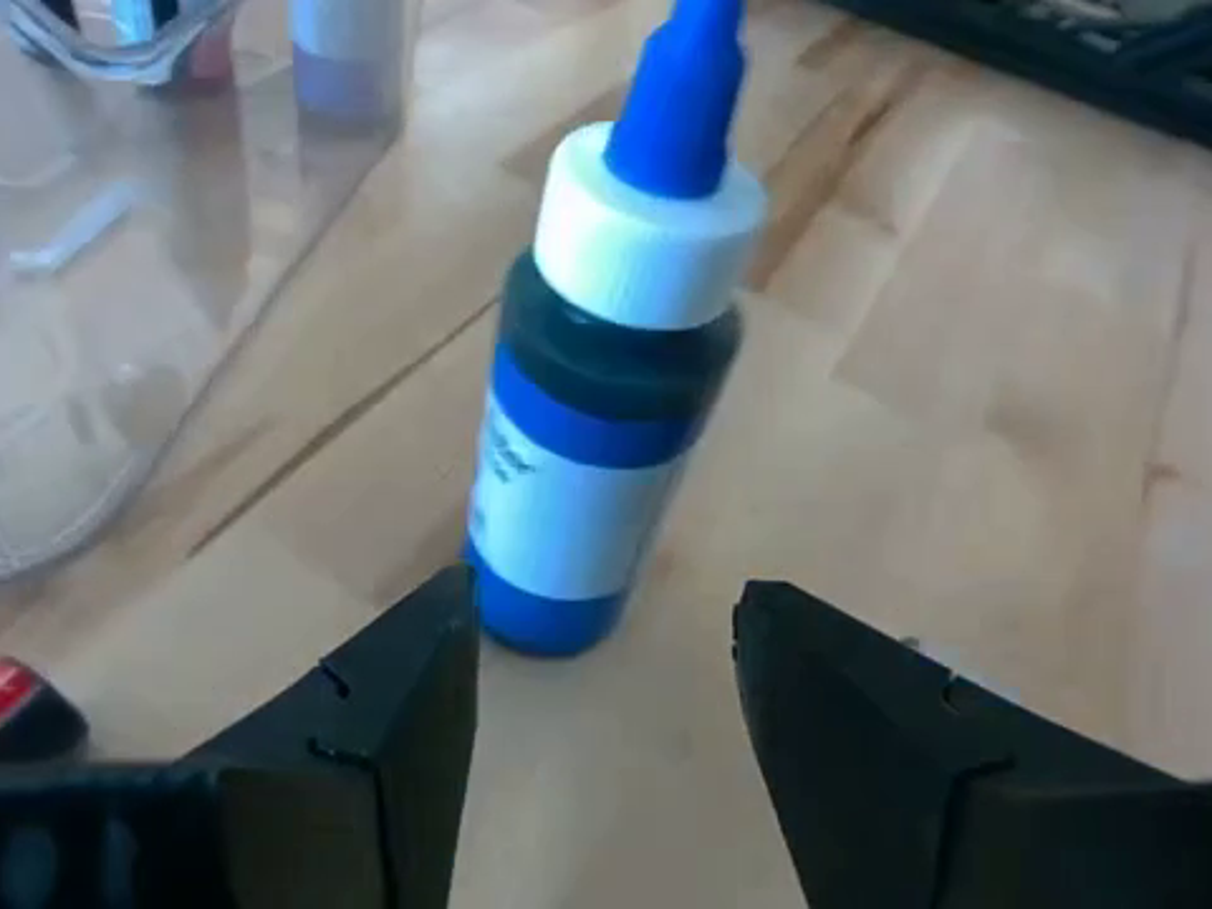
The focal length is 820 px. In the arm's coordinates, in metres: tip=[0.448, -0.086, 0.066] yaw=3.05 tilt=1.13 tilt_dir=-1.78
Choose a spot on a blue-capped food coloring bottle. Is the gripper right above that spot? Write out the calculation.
Blue-capped food coloring bottle: pixel (597, 433)
Going straight down, the gripper lands at: (528, 765)
Offset right in the image ≈ -0.006 m (as if seen from straight overhead; perspective puts the point's pixel right of the landing spot)
Offset up in the image ≈ 0.020 m
Image right, in the arm's axes = (cos(yaw), sin(yaw)) = (cos(3.05), sin(3.05)) = (-0.996, 0.091)
Image up, in the arm's axes = (-sin(yaw), cos(yaw)) = (-0.091, -0.996)
Move = offset right · image right + offset up · image up = -0.006 · (-0.996, 0.091) + 0.020 · (-0.091, -0.996) = (0.004, -0.020) m
New position = tip + move = (0.448, -0.086) + (0.004, -0.020) = (0.452, -0.106) m
Distance to move = √(0.004² + (-0.020)²) = 0.02040 m
Lined up (within 0.02 m)? 0.02040 ≥ 0.02, so no
